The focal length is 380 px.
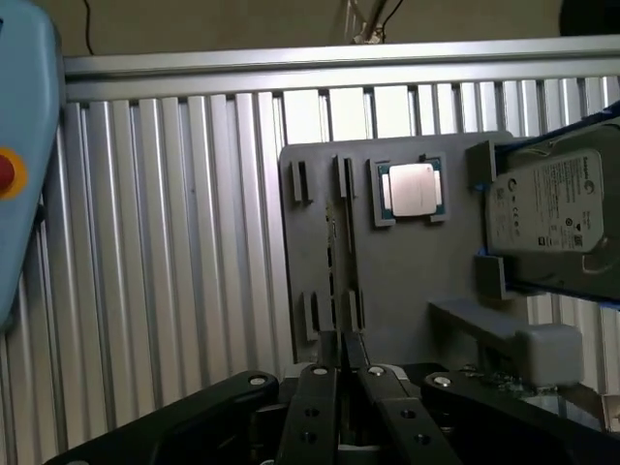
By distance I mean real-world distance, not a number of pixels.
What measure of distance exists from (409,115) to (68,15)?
4.047 feet

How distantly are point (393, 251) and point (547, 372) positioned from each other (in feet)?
0.507

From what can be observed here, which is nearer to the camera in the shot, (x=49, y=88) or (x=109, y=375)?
(x=49, y=88)

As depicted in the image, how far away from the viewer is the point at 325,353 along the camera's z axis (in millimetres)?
128

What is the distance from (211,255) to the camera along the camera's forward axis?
0.322 metres

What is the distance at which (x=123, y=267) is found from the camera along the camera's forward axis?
31.7cm

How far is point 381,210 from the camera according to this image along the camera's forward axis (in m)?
0.314

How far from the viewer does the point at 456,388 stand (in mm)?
99

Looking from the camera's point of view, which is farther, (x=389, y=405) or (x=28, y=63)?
(x=28, y=63)

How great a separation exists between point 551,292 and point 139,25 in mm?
1278

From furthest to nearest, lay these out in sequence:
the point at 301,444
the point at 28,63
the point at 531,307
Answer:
the point at 531,307 → the point at 28,63 → the point at 301,444

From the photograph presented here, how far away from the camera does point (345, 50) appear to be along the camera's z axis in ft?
1.083

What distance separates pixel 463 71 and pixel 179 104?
0.829ft

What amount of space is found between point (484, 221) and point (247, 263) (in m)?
0.209

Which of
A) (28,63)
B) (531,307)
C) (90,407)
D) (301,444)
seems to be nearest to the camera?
(301,444)

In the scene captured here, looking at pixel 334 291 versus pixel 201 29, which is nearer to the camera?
pixel 334 291

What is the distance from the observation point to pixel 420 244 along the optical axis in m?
0.327

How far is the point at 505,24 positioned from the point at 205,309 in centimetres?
137.1

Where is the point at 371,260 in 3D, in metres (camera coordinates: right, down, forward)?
(0.053, 0.020, 0.324)

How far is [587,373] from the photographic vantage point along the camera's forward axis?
1.151 feet

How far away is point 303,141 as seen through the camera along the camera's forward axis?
32.7 centimetres

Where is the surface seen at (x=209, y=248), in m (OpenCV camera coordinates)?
(-0.084, 0.010, 0.322)

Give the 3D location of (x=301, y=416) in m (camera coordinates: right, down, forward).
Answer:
(-0.002, 0.040, 0.085)
